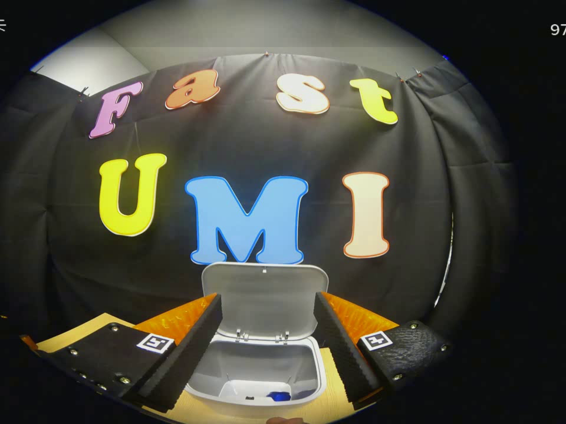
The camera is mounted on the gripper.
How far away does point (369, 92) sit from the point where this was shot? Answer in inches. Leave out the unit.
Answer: 21.4
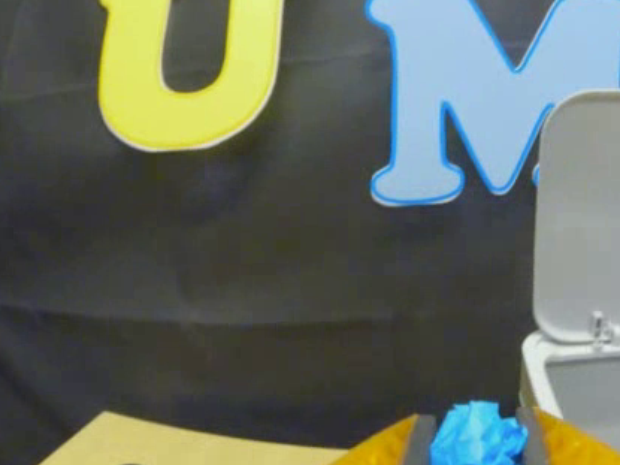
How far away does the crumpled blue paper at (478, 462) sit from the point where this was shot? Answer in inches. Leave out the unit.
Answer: 4.1
